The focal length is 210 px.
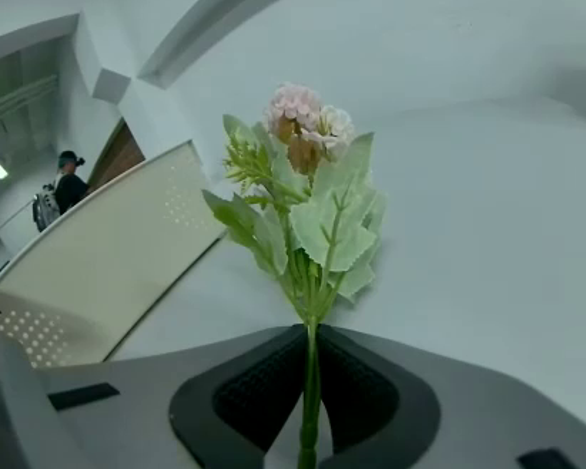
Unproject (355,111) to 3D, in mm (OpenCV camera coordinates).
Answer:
(245, -489, 754)

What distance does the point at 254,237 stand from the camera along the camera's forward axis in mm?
135

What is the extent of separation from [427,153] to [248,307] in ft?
1.058

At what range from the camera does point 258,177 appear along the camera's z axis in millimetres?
132

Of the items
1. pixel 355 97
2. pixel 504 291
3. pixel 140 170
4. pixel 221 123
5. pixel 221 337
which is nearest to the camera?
pixel 504 291

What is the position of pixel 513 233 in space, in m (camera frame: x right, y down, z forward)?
(0.168, 0.003, 0.117)

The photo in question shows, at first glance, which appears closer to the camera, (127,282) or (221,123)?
(127,282)

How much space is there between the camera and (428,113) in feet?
1.562

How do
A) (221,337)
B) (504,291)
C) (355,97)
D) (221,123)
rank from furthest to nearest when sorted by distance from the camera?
(221,123)
(355,97)
(221,337)
(504,291)

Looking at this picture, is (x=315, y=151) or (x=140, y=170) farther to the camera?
(x=140, y=170)

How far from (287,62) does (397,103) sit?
48.4cm

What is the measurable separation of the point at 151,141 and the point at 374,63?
140.2cm

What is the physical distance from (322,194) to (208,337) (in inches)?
5.84

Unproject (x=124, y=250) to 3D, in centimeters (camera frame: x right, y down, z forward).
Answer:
(-18.1, 2.0, 20.4)

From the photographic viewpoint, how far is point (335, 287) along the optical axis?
120mm

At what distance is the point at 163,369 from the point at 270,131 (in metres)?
0.209

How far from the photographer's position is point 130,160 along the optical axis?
1.950 m

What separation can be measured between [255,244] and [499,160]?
0.301 meters

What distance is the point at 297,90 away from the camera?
12.5cm

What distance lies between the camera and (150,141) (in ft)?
4.104

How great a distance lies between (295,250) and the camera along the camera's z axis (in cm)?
12.5

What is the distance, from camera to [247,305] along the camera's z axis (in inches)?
7.16

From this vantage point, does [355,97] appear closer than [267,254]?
No
